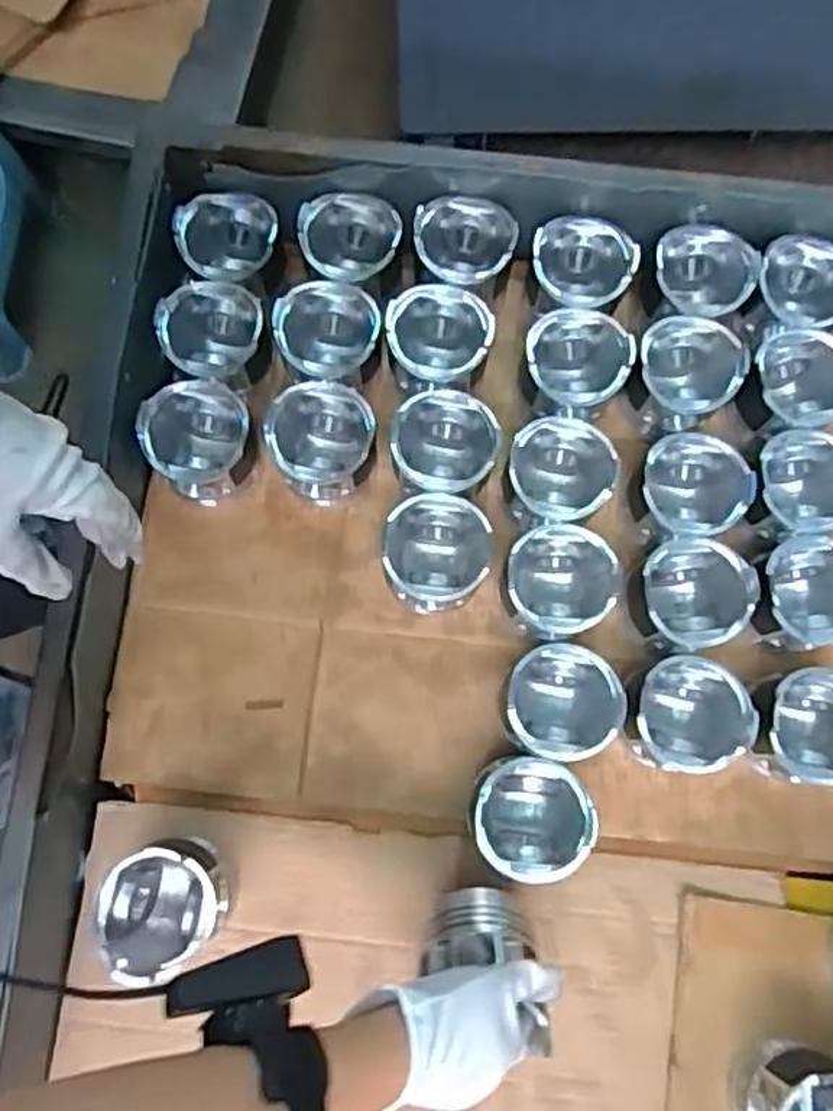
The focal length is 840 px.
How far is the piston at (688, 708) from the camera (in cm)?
64.2
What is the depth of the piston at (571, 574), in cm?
66.4
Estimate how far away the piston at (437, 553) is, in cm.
67.1
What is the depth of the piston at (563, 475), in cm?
67.8
